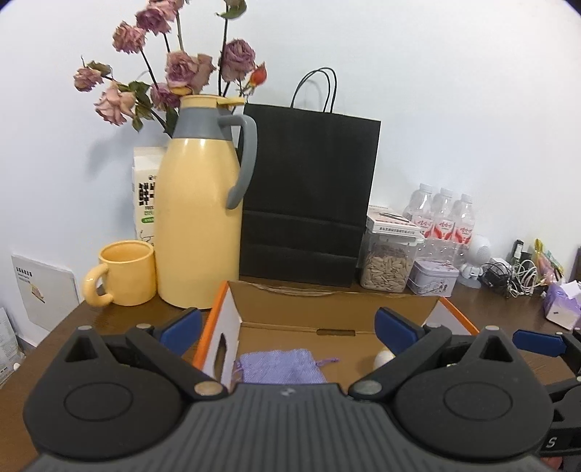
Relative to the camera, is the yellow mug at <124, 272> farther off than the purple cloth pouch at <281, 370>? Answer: Yes.
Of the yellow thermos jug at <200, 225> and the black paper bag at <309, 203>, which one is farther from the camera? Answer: The black paper bag, by depth.
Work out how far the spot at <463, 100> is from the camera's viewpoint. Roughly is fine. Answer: The depth is 51 cm.
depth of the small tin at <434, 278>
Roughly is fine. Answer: About 51 cm.
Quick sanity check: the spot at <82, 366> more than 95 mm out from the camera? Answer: No.
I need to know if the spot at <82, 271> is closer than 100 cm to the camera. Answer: Yes.
